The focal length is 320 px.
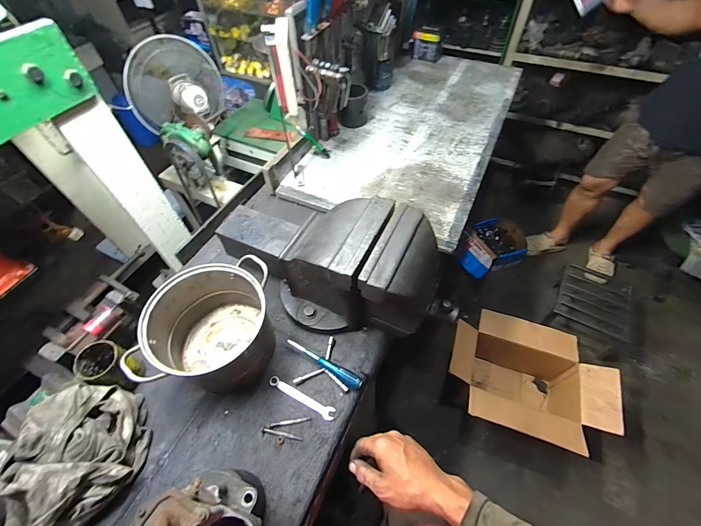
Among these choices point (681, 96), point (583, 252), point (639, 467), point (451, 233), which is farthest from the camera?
point (583, 252)

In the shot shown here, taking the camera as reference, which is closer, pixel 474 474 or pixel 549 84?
pixel 474 474

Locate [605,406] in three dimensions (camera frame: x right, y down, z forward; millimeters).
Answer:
(943, 532, 1176)

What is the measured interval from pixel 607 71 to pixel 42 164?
2.558 meters

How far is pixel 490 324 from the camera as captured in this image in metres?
1.387

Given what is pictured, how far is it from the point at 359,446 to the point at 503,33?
255.5cm

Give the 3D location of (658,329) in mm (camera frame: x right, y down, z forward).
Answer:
(1752, 380, 1811)

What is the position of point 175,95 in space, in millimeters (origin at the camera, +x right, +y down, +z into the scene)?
(-755, -726, 1371)

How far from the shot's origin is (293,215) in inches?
40.57

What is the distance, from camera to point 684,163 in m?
1.314

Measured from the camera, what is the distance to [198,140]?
3.361ft

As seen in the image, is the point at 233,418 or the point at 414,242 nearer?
the point at 414,242

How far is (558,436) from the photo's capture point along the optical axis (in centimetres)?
113.8

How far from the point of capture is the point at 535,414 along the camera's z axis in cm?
121.1

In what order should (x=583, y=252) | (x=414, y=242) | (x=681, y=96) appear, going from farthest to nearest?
1. (x=583, y=252)
2. (x=681, y=96)
3. (x=414, y=242)

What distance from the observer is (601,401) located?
3.919 feet

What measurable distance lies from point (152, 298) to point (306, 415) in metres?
0.388

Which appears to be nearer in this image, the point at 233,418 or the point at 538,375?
the point at 233,418

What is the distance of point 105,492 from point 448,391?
1.322 metres

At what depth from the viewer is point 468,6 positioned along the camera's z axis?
2.055 m

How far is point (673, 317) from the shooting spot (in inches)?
71.47

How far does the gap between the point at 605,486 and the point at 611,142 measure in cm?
146.3

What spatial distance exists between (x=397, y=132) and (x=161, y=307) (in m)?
0.976
